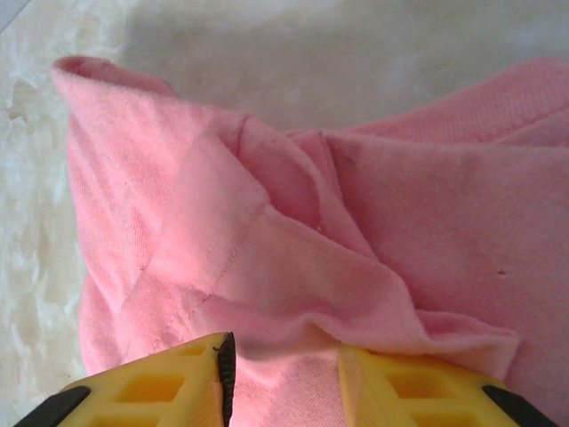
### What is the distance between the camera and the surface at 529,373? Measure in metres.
0.072

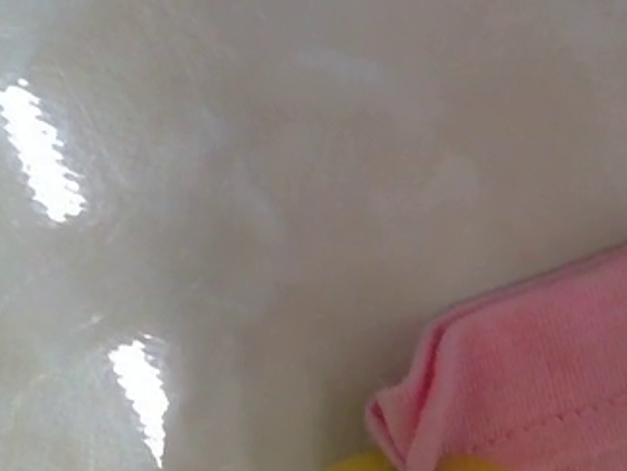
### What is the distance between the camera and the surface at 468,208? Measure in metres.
0.089

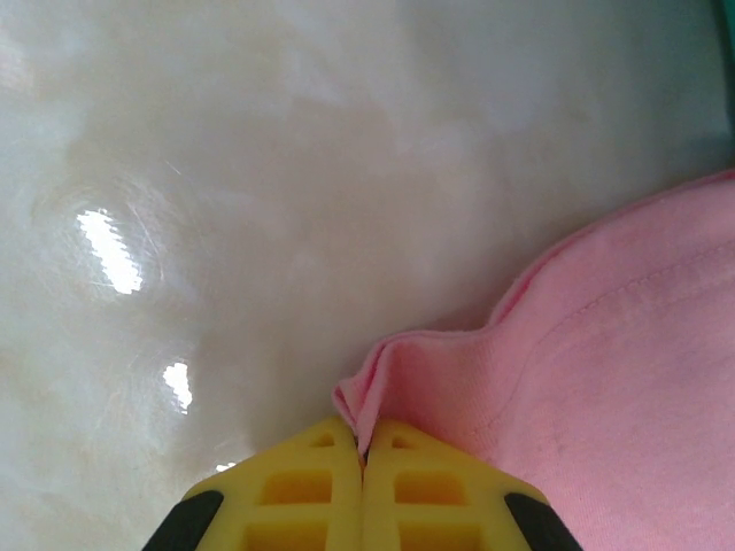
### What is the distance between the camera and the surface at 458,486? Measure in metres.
0.069

